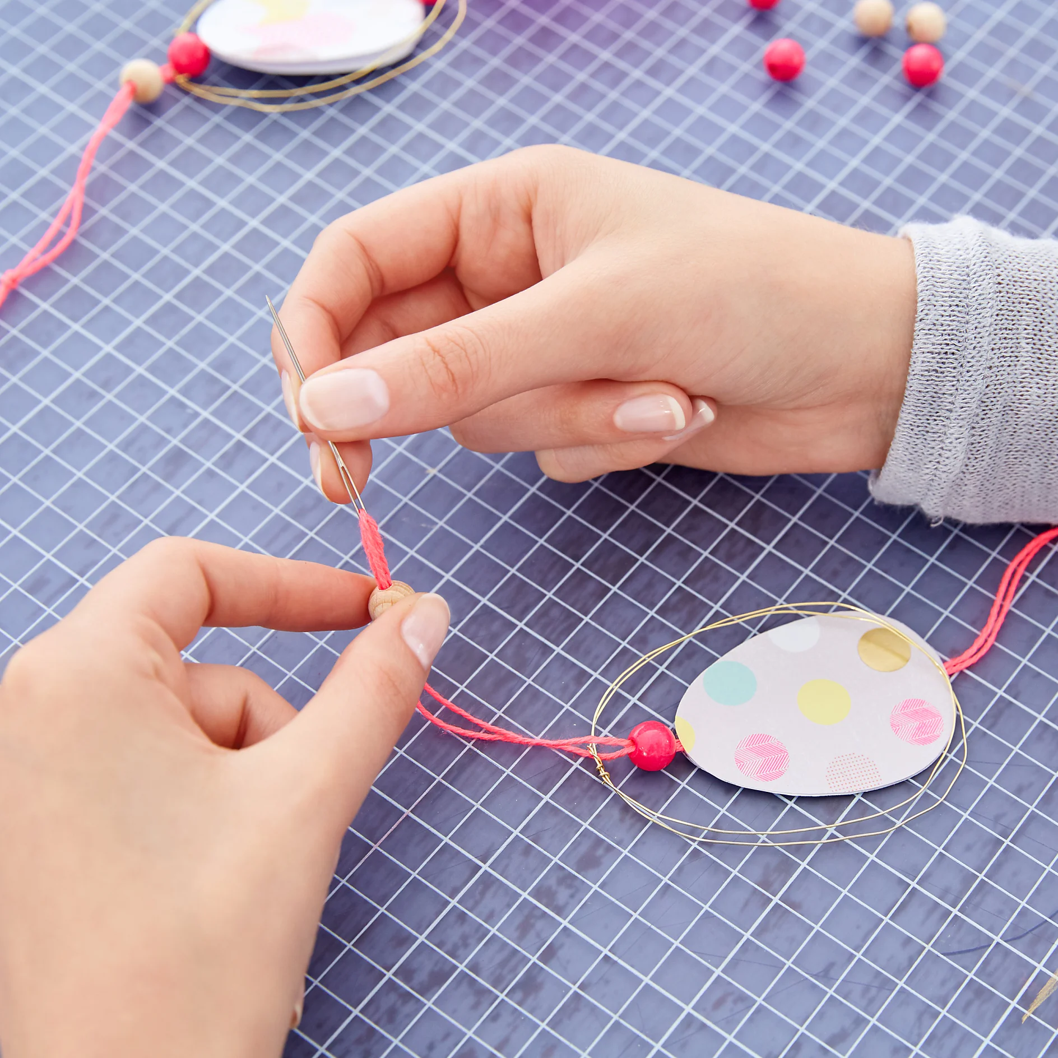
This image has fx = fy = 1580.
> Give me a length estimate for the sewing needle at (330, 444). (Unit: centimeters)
It measures roughly 4.4 centimeters.
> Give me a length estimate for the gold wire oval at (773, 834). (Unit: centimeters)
It measures roughly 7.0 centimeters.
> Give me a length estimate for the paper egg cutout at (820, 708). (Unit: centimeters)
It measures roughly 5.3 centimeters.
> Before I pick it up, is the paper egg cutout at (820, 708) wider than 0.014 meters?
yes
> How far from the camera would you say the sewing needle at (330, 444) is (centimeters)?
About 29.0 centimeters from the camera.
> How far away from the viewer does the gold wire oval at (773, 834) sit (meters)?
It's 0.294 meters away.
